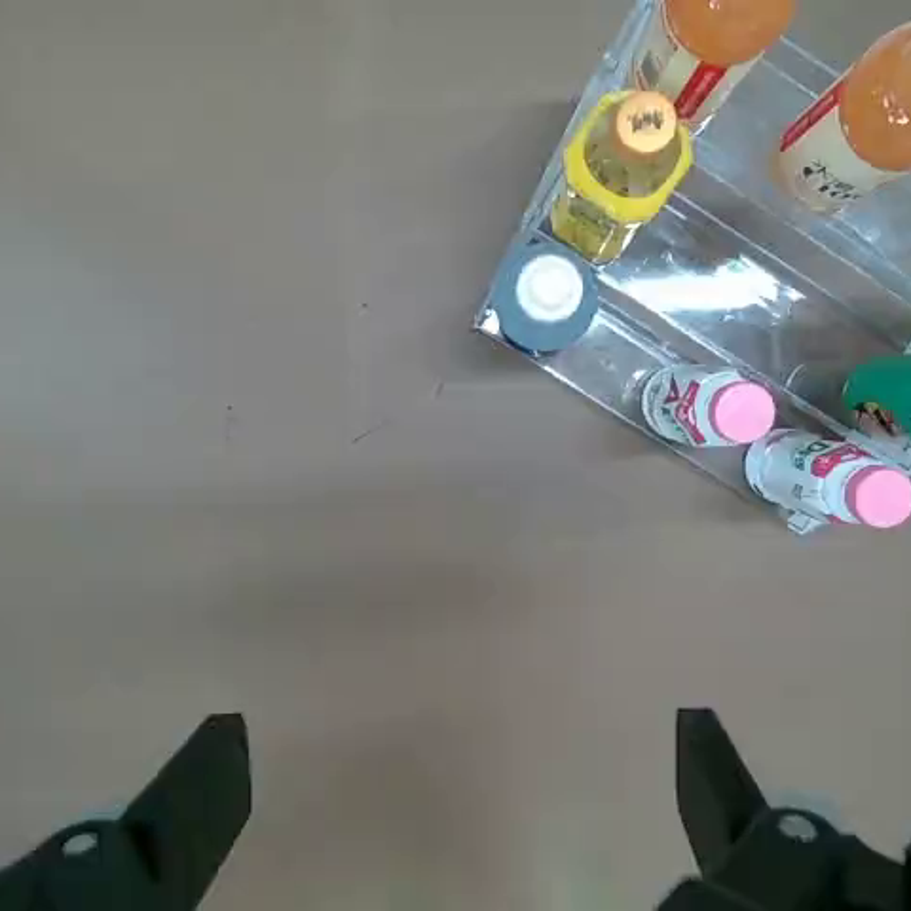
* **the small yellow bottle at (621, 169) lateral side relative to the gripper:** right
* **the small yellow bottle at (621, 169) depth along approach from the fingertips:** 23 cm
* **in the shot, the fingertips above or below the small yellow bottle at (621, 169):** below
